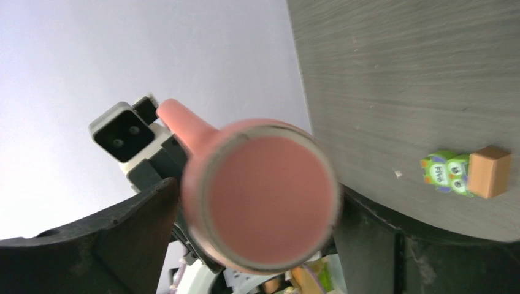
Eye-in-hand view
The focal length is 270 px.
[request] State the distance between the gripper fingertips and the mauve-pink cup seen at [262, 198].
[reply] 5.0 centimetres
